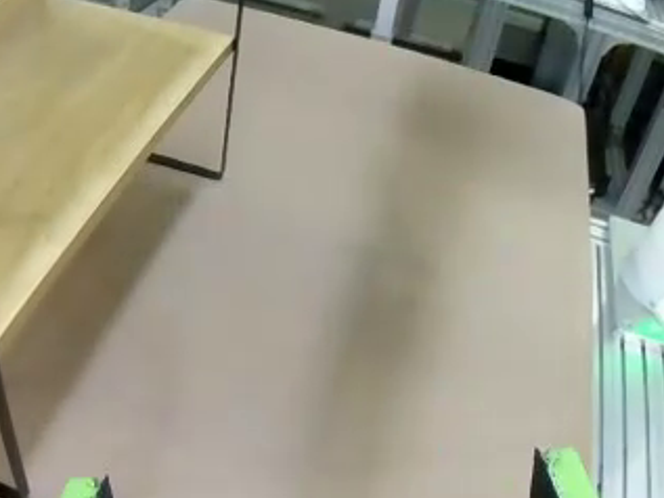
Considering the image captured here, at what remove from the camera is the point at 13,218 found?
0.44 metres

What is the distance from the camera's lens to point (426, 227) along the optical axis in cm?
76.9

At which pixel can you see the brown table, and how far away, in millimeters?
(365, 285), 689 millimeters

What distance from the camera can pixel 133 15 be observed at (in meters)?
0.66

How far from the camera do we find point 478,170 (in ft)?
2.83

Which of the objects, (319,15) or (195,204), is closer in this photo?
(195,204)

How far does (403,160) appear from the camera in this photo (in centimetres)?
85.0

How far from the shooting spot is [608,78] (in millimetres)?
2421

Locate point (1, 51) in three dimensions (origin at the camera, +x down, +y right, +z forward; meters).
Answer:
(-0.167, -0.274, 0.579)

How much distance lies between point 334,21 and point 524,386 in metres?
2.76

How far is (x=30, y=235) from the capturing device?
433mm

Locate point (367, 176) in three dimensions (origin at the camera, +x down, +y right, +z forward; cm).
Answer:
(-7.7, 3.9, 81.1)

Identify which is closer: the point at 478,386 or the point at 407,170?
the point at 478,386

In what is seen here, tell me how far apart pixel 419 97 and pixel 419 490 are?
564 mm

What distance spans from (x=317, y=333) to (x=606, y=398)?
15.69 inches

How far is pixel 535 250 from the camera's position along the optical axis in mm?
773

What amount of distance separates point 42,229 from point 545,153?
663mm

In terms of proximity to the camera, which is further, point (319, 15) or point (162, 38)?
point (319, 15)
